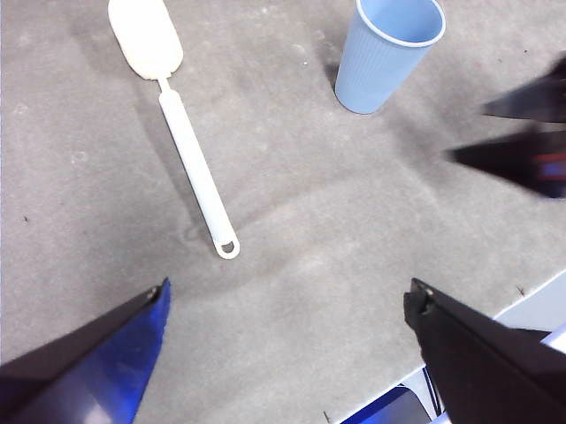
Now determine: the surface at (207, 397) or the surface at (400, 71), which is farther from the camera?
the surface at (400, 71)

Under 0.8 m from the camera, the cup seen at (389, 55)?
yes

Depth reading at the surface at (137, 222), in metres?
0.335 m

The surface at (207, 397) from the cup seen at (389, 55), distance, in metres?
0.307 m

Would you say the surface at (543, 170) lies more than 0.5 m from where the camera is?
no

